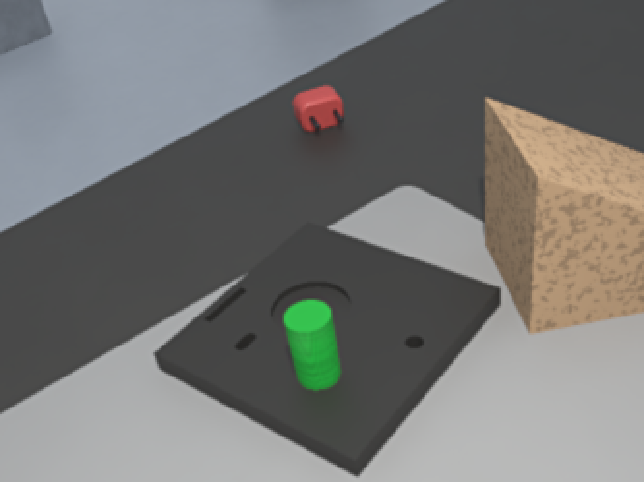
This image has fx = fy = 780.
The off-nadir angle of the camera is 54°.
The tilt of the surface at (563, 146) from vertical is 60°.
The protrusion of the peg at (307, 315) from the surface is 4.0 centimeters.
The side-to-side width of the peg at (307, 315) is 2.3 centimeters.
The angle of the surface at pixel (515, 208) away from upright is 0°.
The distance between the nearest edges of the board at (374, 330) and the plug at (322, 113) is 12.5 centimeters.
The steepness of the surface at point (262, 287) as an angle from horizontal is 0°.
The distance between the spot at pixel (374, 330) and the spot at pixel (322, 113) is 25.4 centimeters.
